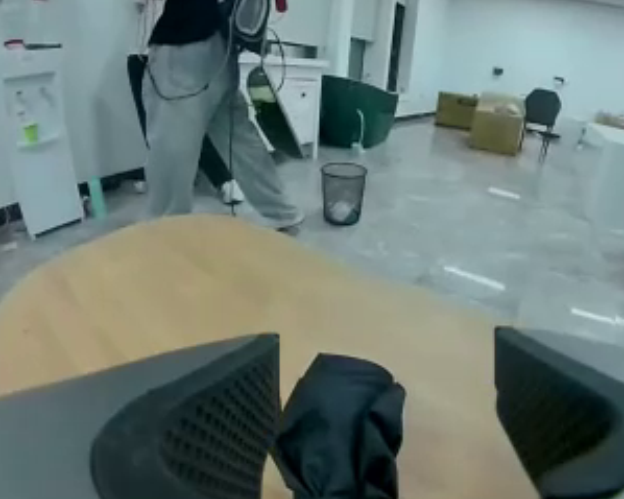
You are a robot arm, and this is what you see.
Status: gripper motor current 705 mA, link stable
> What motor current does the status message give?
705 mA
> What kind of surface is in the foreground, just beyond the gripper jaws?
It is a light wood-coloured tabletop with a curved edge.
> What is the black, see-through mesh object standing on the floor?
It is a mesh wastebasket with something pale inside it.
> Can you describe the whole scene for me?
A gripper with two dark, textured jaws is over a light wooden table, with a bundle of black fabric between the jaws. Beyond the table, someone in grey trousers stands on a shiny pale floor near a white water dispenser. Cardboard boxes and a dark chair are farther back in the room.
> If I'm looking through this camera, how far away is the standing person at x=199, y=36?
86 centimetres
